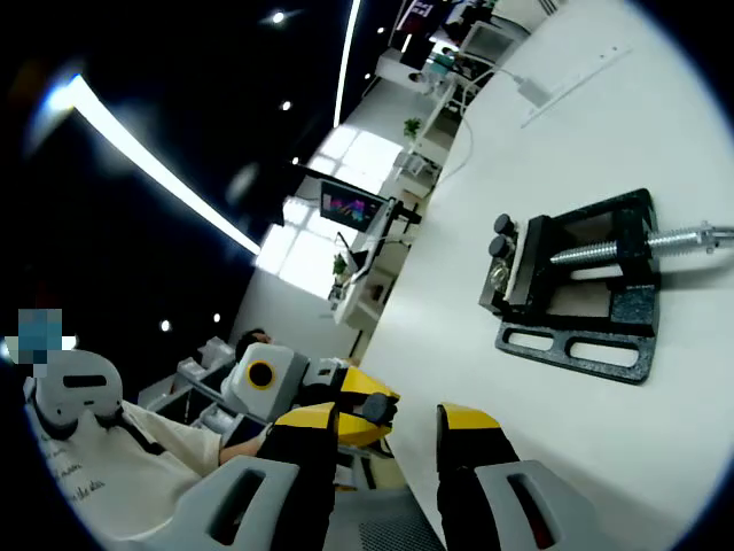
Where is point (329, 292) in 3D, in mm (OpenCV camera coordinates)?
(-883, -2, 4255)

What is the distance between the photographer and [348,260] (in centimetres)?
93.5

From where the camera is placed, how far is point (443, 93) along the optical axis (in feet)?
9.529

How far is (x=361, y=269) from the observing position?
2.725 feet

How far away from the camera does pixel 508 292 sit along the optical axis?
0.546ft

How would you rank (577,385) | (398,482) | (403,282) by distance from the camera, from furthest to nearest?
(398,482), (403,282), (577,385)

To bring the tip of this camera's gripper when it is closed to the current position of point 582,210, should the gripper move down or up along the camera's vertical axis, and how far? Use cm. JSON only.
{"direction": "up", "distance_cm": 13.3}

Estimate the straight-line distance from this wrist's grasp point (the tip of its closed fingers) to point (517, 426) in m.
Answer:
0.112

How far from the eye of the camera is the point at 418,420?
0.912ft

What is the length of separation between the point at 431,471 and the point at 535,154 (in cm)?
42.2

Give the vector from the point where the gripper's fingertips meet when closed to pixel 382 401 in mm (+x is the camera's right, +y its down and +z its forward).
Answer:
(-2, -2, 0)

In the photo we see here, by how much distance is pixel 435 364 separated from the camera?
1.018ft

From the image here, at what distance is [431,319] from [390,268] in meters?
2.950

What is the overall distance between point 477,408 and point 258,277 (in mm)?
4543

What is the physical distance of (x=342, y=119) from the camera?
4.013 meters

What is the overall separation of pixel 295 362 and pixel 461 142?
0.822m

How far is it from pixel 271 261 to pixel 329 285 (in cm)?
118.6

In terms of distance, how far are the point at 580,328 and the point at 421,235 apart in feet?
1.913

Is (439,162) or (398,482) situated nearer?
(398,482)

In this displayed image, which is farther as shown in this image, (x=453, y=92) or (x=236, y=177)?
(x=453, y=92)

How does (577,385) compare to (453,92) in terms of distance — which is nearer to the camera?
(577,385)

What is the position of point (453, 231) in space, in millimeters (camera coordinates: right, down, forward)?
(146, -121, 457)

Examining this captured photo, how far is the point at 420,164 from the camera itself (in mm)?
3704

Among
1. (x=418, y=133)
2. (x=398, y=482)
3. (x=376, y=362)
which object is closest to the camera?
(x=376, y=362)

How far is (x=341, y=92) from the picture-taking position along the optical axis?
305.4 cm

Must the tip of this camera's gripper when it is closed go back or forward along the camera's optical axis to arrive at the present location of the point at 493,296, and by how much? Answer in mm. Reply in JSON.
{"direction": "forward", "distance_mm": 61}

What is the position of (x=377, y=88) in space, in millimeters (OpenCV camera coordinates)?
(-39, -4497, 4005)
